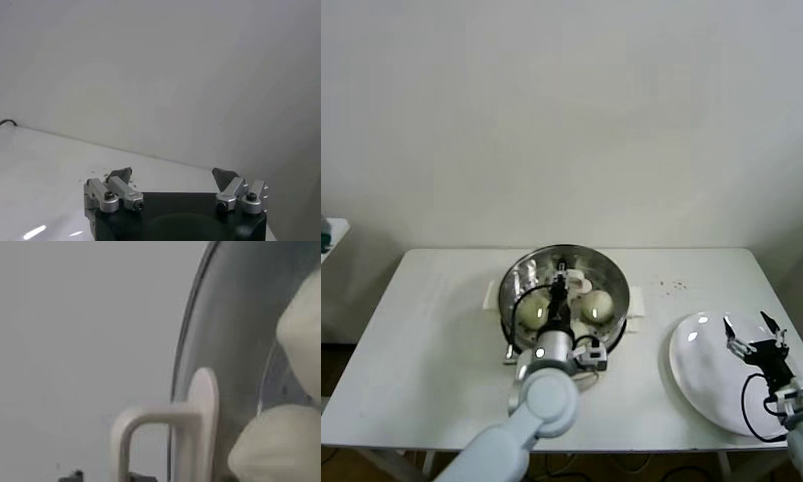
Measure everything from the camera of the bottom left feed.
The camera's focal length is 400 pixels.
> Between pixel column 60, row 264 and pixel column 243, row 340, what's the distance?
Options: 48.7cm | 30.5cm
30.5cm
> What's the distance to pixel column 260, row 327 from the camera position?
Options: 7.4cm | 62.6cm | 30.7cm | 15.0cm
30.7cm
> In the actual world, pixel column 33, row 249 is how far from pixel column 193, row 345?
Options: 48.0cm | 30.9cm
30.9cm
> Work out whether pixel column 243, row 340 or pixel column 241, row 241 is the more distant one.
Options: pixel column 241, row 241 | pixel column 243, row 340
pixel column 243, row 340
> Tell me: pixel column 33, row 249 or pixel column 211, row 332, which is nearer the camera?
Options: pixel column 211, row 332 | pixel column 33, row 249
pixel column 211, row 332
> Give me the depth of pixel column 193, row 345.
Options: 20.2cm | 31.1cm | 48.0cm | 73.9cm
31.1cm
